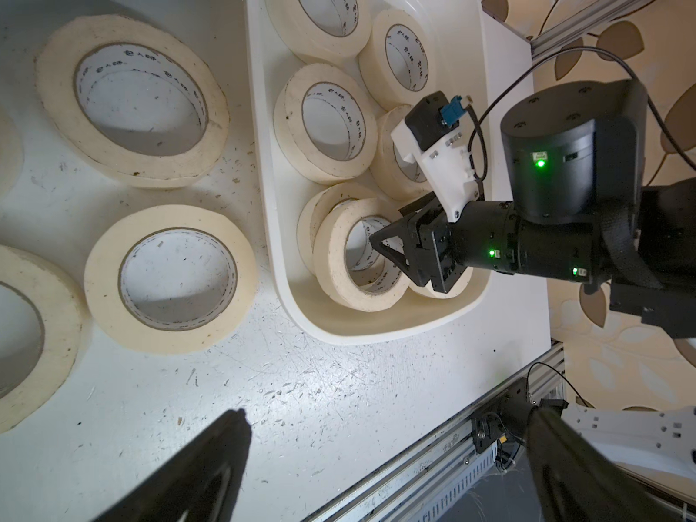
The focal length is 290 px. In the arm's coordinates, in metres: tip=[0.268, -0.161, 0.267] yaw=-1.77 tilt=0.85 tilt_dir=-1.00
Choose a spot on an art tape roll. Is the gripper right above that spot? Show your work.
Art tape roll: at (172, 269)
Where the gripper would land: (228, 332)
Gap right in the picture ≈ -0.048 m
Gap up in the picture ≈ 0.058 m
Picture right, in the arm's axes = (cos(yaw), sin(yaw)) = (cos(-1.77), sin(-1.77)) = (-0.198, -0.980)
Picture up, in the arm's axes = (-sin(yaw), cos(yaw)) = (0.980, -0.198)
Move = gap right × picture right + gap up × picture up = -0.048 × (-0.198, -0.980) + 0.058 × (0.980, -0.198) = (0.066, 0.036) m
Goal = tip + move = (0.268, -0.161) + (0.066, 0.036) = (0.334, -0.125) m
Length of the move = √(0.066² + 0.036²) = 0.075 m
Lined up (within 0.02 m)? 0.075 ≥ 0.02, so no
